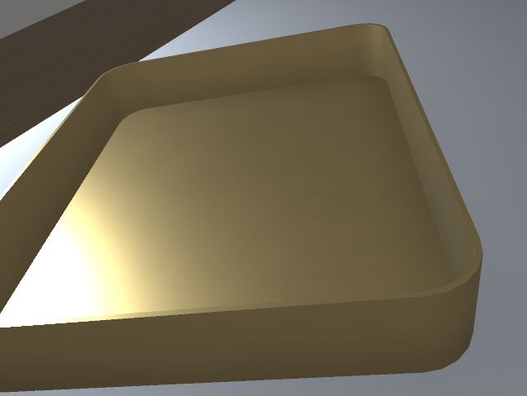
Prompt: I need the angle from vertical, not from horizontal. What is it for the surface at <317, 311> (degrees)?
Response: 0°

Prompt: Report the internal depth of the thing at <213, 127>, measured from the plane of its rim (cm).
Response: 5 cm

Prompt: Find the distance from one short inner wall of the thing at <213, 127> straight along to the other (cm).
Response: 34 cm

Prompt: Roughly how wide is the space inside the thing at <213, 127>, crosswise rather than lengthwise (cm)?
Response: 29 cm

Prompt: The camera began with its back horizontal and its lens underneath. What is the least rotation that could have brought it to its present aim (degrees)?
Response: 53°

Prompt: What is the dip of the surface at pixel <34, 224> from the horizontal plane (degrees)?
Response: 90°

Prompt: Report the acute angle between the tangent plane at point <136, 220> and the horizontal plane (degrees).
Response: 0°

